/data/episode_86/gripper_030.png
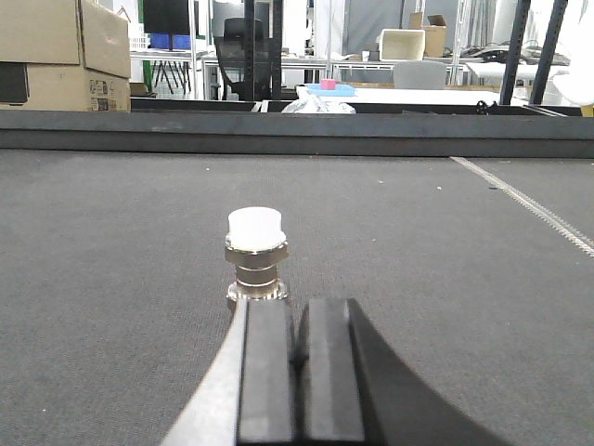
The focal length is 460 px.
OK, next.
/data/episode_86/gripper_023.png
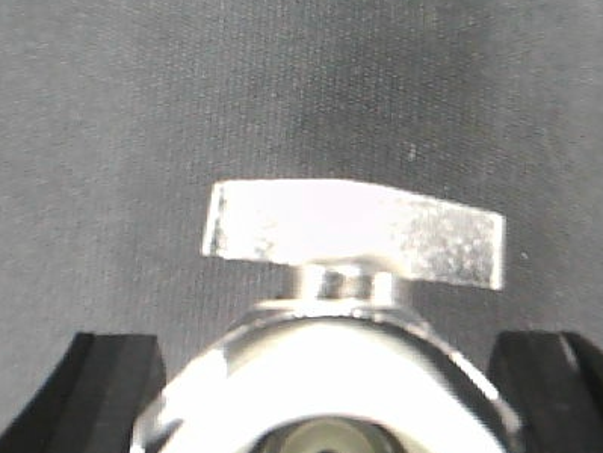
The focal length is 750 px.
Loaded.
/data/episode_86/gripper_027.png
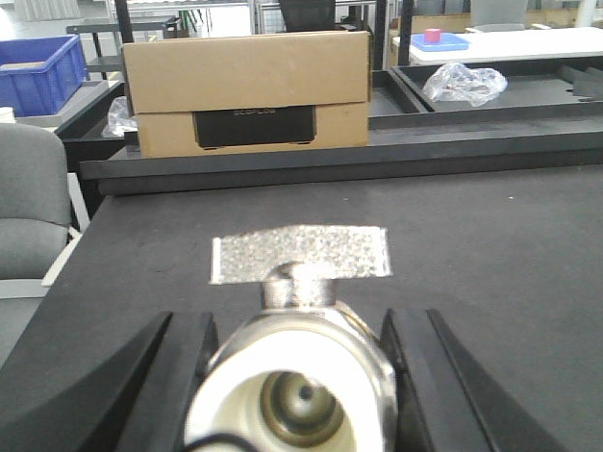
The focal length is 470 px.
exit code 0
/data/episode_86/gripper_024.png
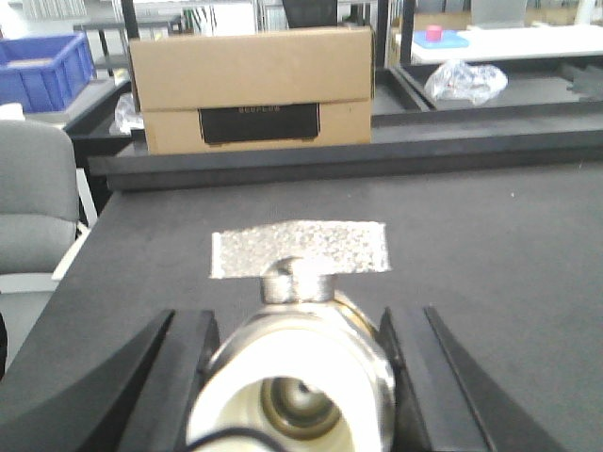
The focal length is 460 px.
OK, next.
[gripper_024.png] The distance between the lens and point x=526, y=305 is 25.7 inches.
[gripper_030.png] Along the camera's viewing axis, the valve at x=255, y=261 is 13.7 inches out.
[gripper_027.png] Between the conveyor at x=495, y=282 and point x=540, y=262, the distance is 3.8 inches.
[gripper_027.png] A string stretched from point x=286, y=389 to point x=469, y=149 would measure 38.4 inches.
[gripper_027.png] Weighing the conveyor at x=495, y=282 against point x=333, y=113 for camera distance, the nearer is the conveyor at x=495, y=282.
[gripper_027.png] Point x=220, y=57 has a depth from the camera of 35.4 inches.
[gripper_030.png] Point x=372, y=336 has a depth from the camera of 3.8 inches.
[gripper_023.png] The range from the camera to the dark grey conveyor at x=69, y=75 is 9.1 inches.
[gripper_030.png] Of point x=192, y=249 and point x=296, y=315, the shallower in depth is point x=296, y=315.
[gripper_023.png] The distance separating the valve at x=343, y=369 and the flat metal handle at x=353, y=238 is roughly 1.1 inches.
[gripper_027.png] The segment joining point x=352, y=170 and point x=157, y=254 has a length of 17.3 inches.
